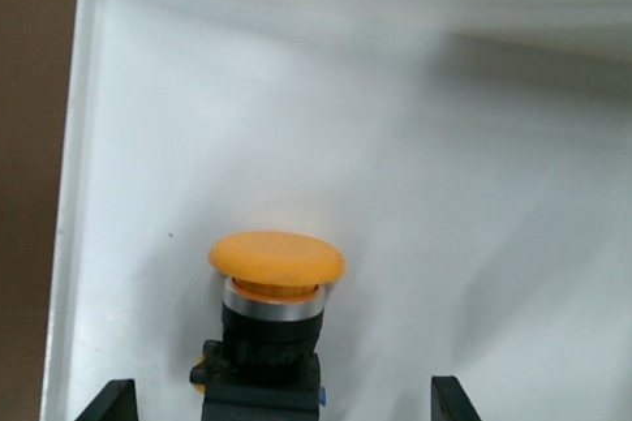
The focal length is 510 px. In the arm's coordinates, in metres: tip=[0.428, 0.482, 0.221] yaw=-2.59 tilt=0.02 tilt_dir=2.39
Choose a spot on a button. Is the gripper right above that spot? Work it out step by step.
Button: pixel (272, 338)
Going straight down, the gripper lands at: (283, 386)
Error right in the image ≈ -0.002 m
Error up in the image ≈ 0.023 m
Image right, in the arm's axes = (cos(yaw), sin(yaw)) = (cos(-2.59), sin(-2.59)) = (-0.852, -0.524)
Image up, in the arm's axes = (-sin(yaw), cos(yaw)) = (0.524, -0.852)
Move = error right × image right + error up × image up = -0.002 × (-0.852, -0.524) + 0.023 × (0.524, -0.852) = (0.014, -0.019) m
New position = tip + move = (0.428, 0.482) + (0.014, -0.019) = (0.442, 0.463) m
Distance to move = √(0.014² + (-0.019)²) = 0.024 m
Lined up (within 0.02 m)? 0.024 ≥ 0.02, so no
